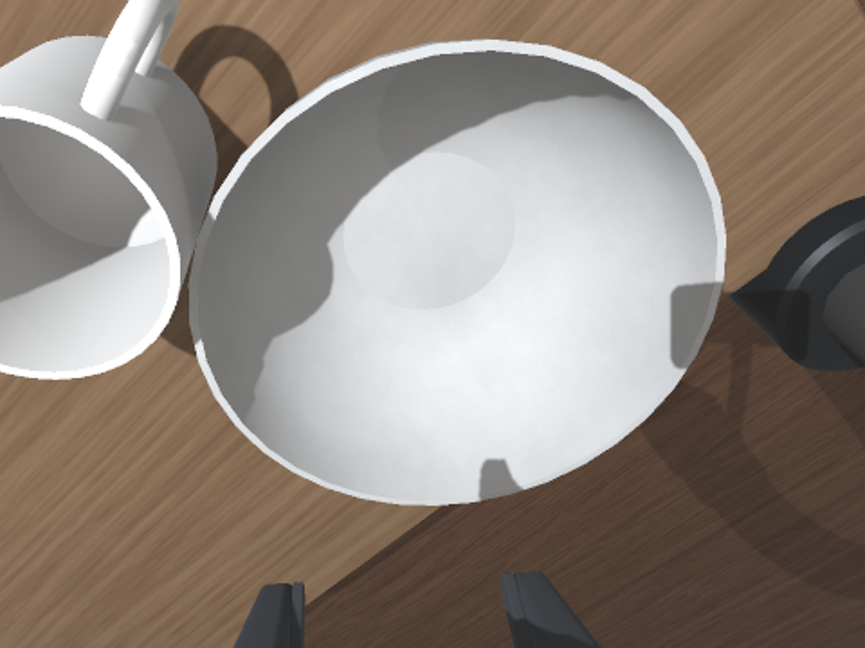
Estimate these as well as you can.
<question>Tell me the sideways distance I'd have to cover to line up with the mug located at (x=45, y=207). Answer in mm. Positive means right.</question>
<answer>-134</answer>
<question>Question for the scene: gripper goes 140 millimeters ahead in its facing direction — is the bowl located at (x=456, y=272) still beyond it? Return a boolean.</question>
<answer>true</answer>
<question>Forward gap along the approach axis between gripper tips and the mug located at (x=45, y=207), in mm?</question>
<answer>187</answer>
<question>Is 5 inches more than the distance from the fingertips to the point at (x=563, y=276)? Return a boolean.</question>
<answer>false</answer>
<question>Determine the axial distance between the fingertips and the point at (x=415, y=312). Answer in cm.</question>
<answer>19.0</answer>
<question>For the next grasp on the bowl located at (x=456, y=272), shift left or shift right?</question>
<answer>right</answer>
